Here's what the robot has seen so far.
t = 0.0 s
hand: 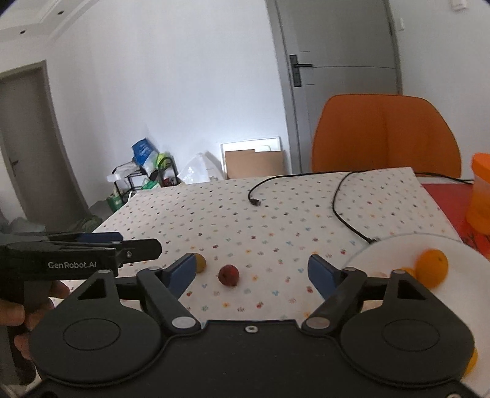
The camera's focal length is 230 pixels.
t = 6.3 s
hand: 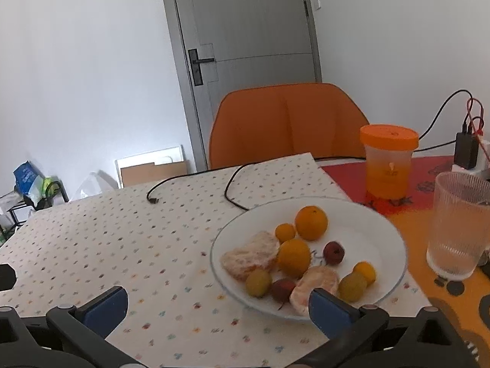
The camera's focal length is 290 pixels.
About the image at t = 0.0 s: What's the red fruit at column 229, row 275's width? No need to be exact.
Somewhere near 1 inch.
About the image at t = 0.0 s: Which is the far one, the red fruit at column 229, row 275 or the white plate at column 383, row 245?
It's the red fruit.
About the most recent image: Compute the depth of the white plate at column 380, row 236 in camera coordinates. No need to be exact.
About 11 inches from the camera.
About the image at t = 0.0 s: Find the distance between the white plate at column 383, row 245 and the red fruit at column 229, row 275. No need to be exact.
Estimated: 7 inches.
